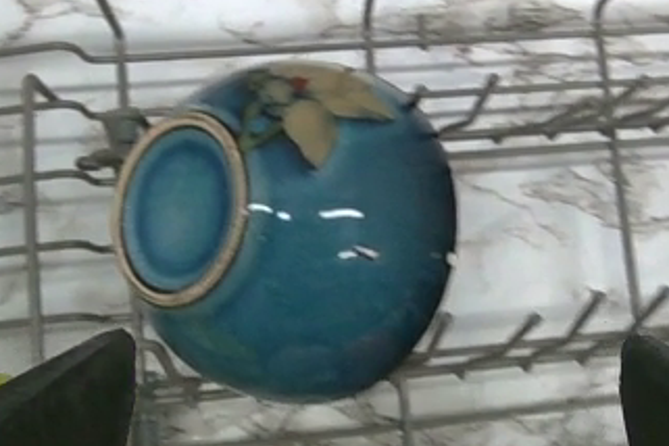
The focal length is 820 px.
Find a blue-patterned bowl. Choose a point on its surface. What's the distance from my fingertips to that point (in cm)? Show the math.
Where the fingertips would meet: pixel (376, 353), depth ≈ 14.9 cm
Blue-patterned bowl: pixel (284, 224), depth ≈ 23.8 cm
Forward = object depth − fingertip depth = 23.8 − 14.9 = 8.9 cm
Right of the fingertips ≈ -3.1 cm
Down from the fingertips ≈ -2.6 cm
Straight-line distance = √(forward² + right² + down²) = √(8.9² + (-3.1)² + (-2.6)²) = 9.8 cm
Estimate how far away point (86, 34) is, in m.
0.398
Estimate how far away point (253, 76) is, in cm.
26.4
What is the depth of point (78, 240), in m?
0.379
